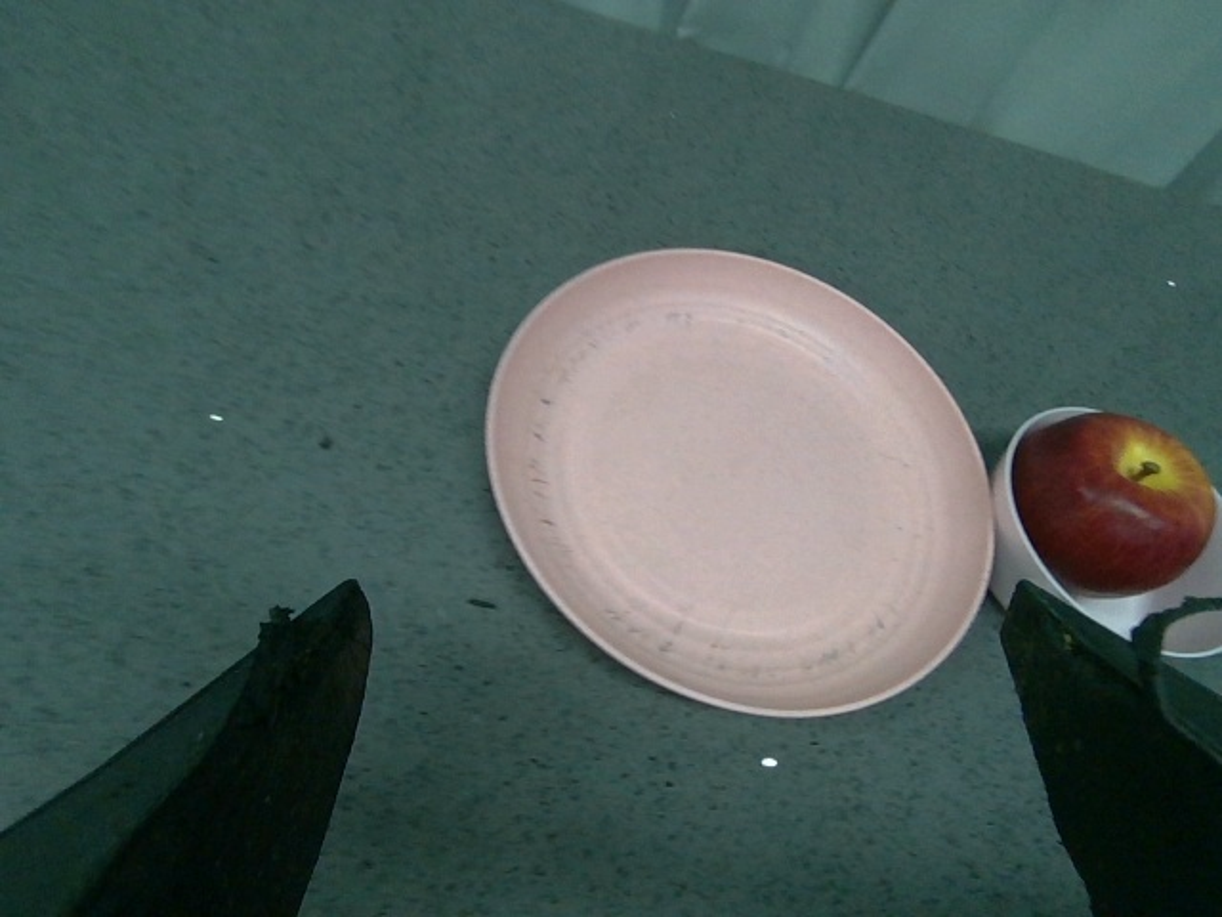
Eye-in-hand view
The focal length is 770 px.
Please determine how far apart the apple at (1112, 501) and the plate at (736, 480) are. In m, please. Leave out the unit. 0.151
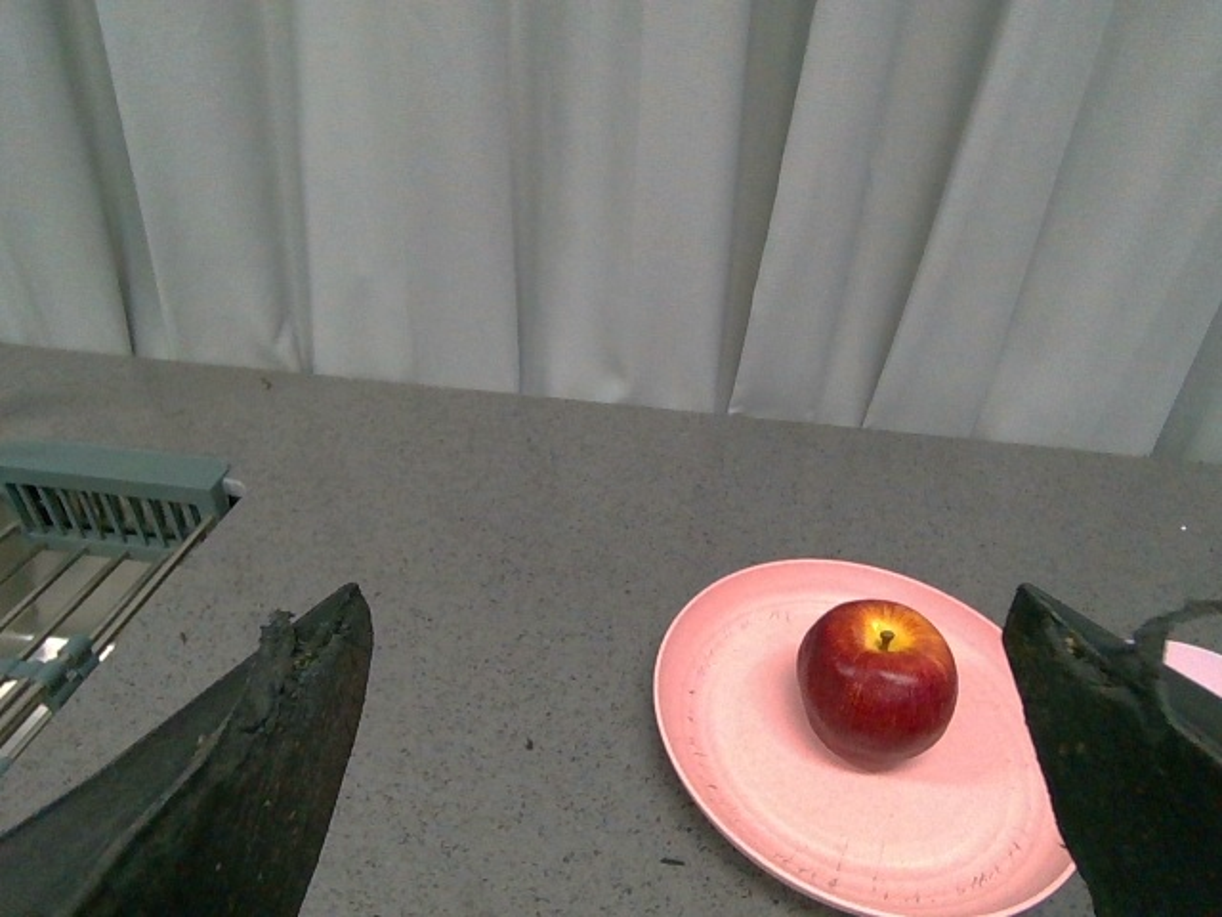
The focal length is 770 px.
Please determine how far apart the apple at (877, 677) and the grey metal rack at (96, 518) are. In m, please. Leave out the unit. 0.606
